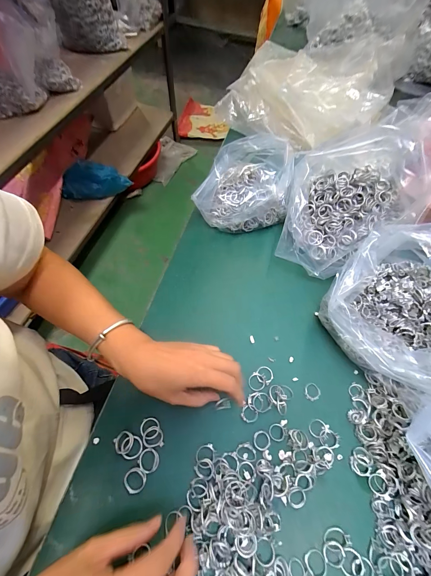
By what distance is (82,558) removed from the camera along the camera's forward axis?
0.638ft

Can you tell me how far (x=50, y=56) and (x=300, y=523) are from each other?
1.257 meters

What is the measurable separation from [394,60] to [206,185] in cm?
58.7

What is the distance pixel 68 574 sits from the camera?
0.185 meters

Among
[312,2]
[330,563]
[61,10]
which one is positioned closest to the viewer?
[330,563]

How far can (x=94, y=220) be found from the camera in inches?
43.24

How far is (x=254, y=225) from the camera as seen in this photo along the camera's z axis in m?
0.440

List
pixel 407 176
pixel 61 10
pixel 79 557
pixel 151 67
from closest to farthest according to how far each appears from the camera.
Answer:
1. pixel 79 557
2. pixel 407 176
3. pixel 61 10
4. pixel 151 67

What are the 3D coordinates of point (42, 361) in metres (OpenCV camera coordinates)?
(-0.231, 0.098, 0.341)

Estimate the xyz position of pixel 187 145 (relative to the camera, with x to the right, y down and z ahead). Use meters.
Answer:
(-0.169, -0.857, 1.542)

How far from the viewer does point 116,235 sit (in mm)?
1354

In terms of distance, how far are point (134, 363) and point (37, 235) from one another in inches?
6.75

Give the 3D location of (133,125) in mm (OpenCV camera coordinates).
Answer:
(-406, -802, 1268)

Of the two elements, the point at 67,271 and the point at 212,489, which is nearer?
the point at 212,489

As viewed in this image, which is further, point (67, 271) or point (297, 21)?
point (297, 21)

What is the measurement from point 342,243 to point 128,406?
0.370m

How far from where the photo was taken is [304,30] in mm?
777

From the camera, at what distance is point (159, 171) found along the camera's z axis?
1459 mm

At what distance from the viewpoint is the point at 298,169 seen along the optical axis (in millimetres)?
389

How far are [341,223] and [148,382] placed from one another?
34.6 centimetres

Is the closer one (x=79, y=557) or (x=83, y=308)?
(x=79, y=557)

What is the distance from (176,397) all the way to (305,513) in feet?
0.615

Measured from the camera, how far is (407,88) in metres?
0.671
